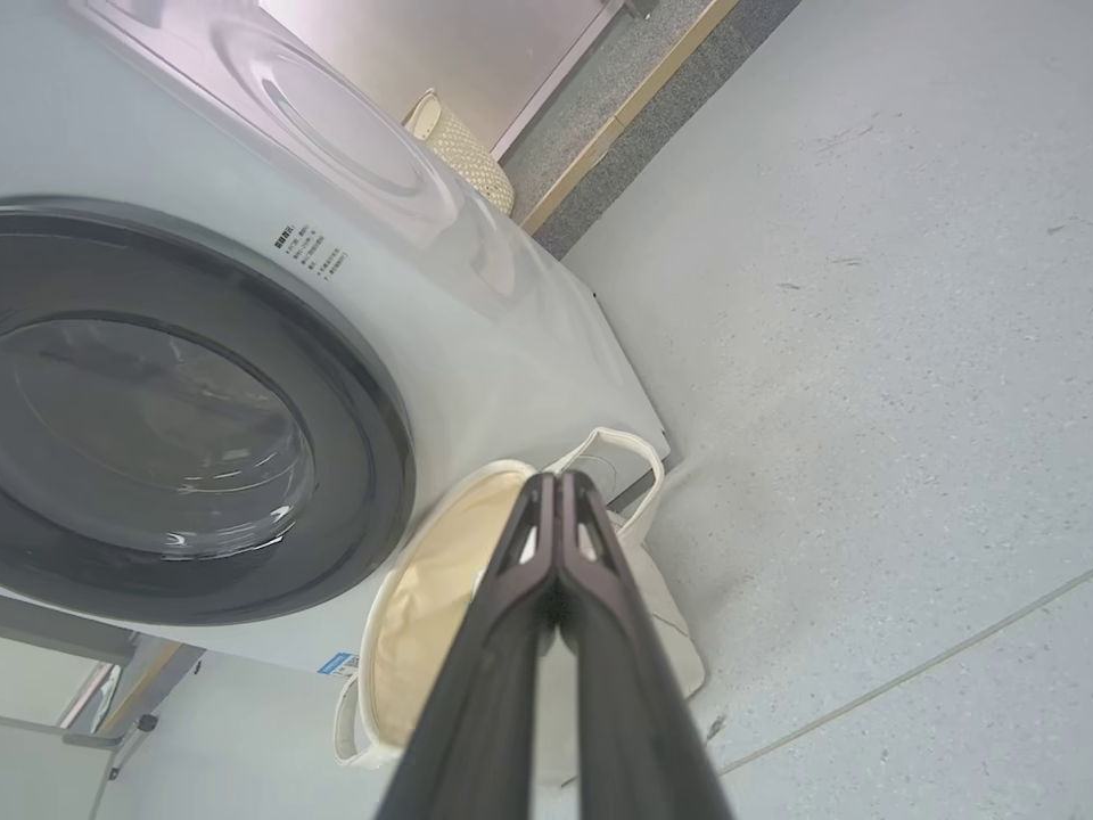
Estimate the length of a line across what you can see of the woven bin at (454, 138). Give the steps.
Physical size ≈ 24.1 cm
Edges: (413, 103), (514, 190)
Size in pixels = √((514 − 413)² + (190 − 103)²) = 133 px
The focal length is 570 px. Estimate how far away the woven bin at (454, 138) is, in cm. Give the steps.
Depth = focal length × physical size ÷ size in pixels = 570 × 24.1 ÷ 133 = 103.3 cm
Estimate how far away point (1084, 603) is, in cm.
35.6
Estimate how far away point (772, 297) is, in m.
0.71
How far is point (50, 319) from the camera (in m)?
0.42
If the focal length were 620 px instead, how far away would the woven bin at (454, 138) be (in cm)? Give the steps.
Depth = focal length × physical size ÷ size in pixels = 620 × 24.1 ÷ 133 = 112.3 cm
